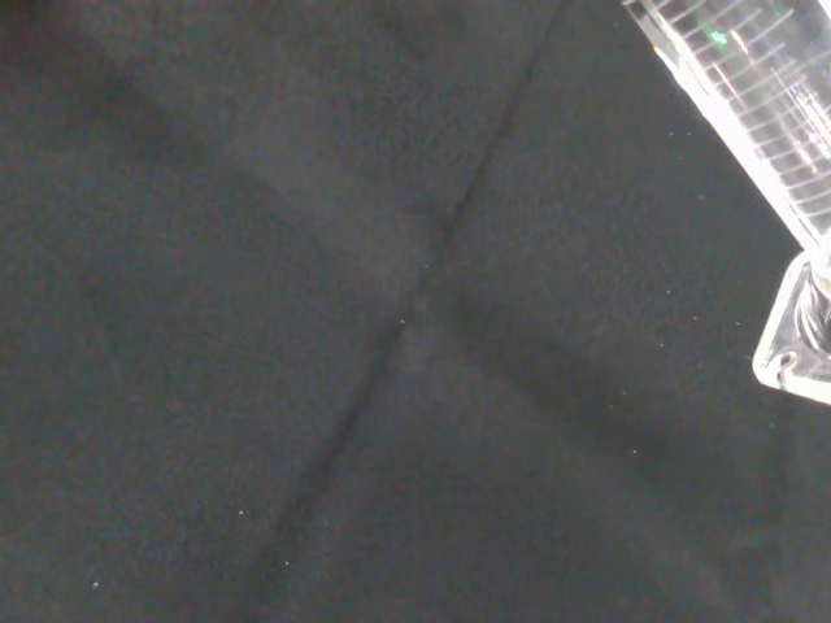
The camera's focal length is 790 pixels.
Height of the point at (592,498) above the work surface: 0.0 cm
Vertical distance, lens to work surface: 23.6 cm
